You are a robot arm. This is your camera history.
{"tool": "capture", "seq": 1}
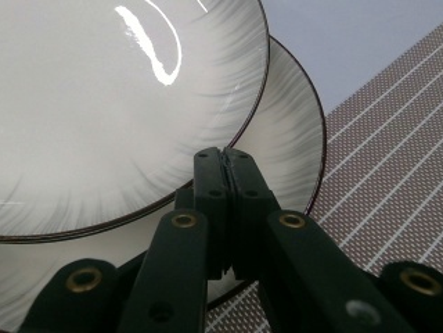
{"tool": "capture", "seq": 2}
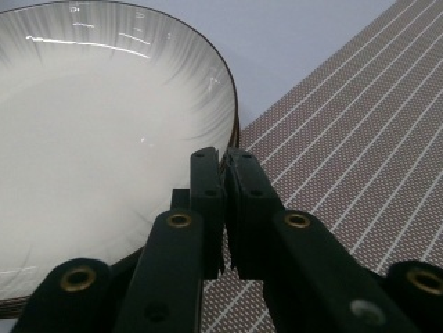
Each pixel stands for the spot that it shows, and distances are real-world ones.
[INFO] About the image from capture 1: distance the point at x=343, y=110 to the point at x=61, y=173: 16 cm
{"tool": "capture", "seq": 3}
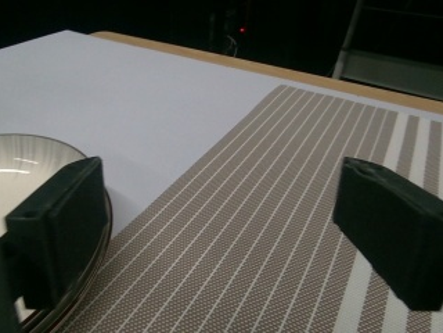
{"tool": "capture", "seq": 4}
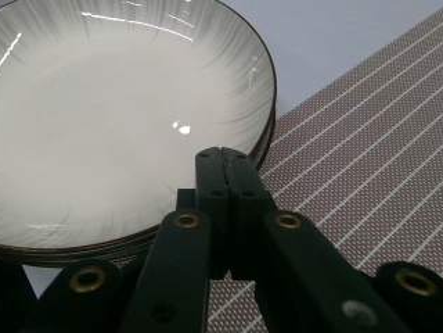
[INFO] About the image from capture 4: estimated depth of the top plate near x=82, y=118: 18 cm
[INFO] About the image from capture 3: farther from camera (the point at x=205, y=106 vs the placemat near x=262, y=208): the point at x=205, y=106
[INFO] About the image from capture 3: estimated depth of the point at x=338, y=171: 29 cm
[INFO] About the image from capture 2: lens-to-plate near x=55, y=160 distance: 17 cm
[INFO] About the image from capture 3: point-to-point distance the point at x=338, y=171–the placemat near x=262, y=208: 9 cm
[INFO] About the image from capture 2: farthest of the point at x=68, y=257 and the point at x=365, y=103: the point at x=365, y=103
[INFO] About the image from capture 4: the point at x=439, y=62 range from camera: 23 cm
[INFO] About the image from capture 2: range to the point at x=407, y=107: 21 cm
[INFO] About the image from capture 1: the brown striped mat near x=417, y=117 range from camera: 18 cm
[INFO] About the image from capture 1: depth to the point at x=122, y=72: 18 cm
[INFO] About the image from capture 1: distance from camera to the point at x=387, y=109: 18 cm
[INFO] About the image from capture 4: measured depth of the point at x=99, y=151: 17 cm
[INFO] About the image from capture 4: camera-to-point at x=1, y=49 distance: 19 cm
